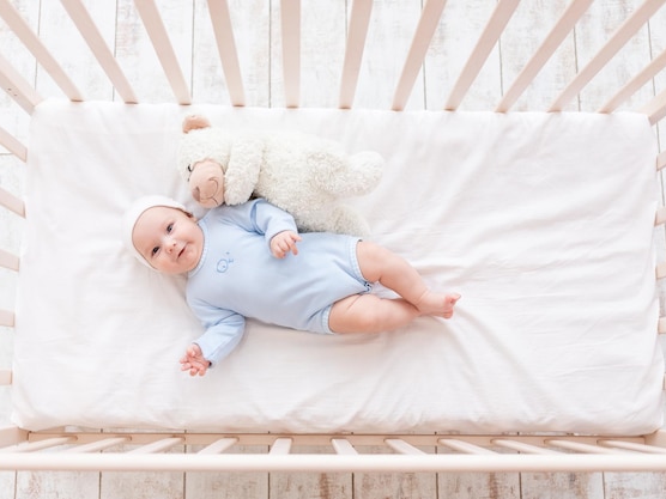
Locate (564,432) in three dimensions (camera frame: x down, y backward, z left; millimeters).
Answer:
(374, -1309, -472)

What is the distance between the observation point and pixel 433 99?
161cm

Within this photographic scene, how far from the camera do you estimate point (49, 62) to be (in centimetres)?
114

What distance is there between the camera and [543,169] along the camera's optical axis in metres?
1.34

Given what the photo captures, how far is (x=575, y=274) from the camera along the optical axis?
131 centimetres

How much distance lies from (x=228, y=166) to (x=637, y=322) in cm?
87

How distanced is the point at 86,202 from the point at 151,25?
1.41 ft

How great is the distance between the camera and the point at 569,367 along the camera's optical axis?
50.3 inches

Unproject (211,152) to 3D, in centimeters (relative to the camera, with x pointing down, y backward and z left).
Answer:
(-18, -117, 23)

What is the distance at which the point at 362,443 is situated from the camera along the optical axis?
4.29ft

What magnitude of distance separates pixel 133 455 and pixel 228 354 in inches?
18.6

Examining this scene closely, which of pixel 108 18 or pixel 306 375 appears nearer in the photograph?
pixel 306 375

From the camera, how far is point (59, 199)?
129 cm

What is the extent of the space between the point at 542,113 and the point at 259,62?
0.70 m

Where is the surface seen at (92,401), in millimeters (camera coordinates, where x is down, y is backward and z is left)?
(298, -1236, 471)

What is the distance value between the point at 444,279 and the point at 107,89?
3.19 ft

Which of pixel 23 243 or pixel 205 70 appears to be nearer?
pixel 23 243

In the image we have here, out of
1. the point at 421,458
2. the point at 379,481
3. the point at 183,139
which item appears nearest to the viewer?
the point at 421,458

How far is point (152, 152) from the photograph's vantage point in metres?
1.30

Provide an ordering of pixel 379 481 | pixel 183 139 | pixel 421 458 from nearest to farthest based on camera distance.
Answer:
pixel 421 458
pixel 183 139
pixel 379 481

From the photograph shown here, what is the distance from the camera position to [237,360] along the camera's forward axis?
126cm

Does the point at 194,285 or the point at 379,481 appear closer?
the point at 194,285

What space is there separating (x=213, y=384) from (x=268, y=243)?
31 cm
